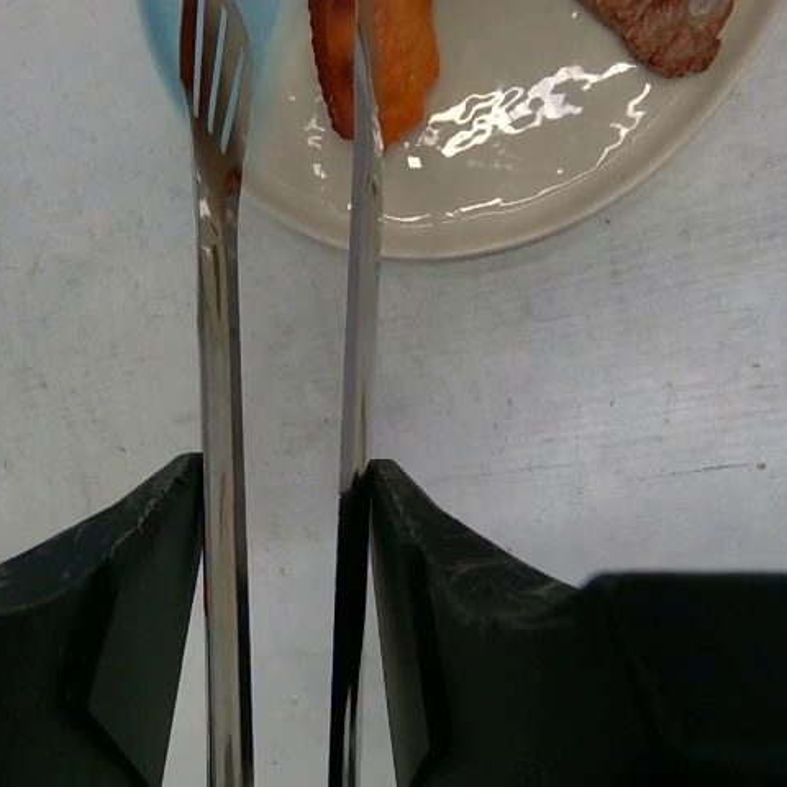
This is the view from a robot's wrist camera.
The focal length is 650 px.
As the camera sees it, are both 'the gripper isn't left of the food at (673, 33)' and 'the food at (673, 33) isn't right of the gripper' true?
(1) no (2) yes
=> (1)
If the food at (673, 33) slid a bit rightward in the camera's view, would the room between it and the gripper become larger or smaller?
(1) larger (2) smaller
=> (1)
